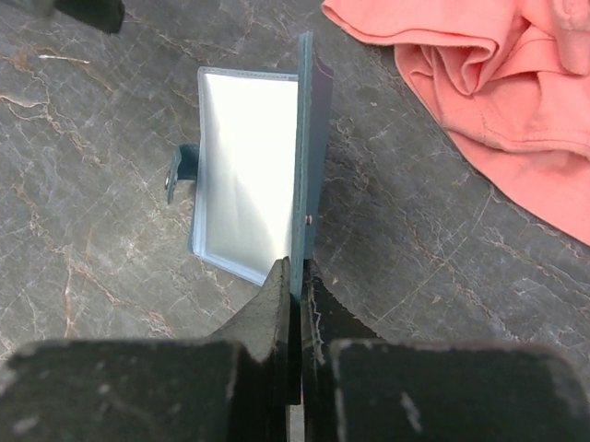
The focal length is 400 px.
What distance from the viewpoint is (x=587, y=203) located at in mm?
221

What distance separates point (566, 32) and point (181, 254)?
0.758ft

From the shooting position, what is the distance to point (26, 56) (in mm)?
258

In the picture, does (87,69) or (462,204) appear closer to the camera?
(462,204)

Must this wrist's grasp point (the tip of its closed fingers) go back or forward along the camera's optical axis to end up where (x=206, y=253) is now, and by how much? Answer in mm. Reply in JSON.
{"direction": "forward", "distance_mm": 64}

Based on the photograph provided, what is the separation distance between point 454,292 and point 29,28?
0.314 metres

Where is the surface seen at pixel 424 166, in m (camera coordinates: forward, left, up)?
(0.234, -0.077, 0.032)

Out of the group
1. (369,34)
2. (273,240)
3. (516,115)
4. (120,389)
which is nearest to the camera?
(120,389)

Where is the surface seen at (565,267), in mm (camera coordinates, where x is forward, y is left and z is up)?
(222, -154, -26)

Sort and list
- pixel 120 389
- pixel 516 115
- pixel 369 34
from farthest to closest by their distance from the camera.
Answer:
pixel 369 34
pixel 516 115
pixel 120 389

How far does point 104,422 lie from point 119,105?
25.5 centimetres

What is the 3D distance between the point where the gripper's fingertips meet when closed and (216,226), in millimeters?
70

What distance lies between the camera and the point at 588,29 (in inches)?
7.31

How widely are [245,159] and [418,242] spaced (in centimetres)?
11.1

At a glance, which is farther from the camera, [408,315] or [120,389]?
[408,315]

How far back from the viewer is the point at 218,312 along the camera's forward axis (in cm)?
22.8

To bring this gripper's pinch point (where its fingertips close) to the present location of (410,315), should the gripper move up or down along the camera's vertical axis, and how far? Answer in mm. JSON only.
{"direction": "down", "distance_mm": 36}

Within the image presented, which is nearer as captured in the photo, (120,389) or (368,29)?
(120,389)

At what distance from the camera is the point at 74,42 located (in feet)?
0.846

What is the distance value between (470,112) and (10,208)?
0.912 ft

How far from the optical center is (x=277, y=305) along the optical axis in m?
0.097

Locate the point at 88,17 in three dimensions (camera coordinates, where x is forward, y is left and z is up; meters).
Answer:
(0.174, 0.090, 0.088)

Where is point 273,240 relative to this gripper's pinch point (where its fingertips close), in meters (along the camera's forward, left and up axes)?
(0.035, 0.011, 0.008)

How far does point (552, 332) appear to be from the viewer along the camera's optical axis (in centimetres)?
21.7

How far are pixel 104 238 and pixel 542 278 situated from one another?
254 millimetres

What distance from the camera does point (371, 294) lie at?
225mm

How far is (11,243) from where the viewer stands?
240 mm
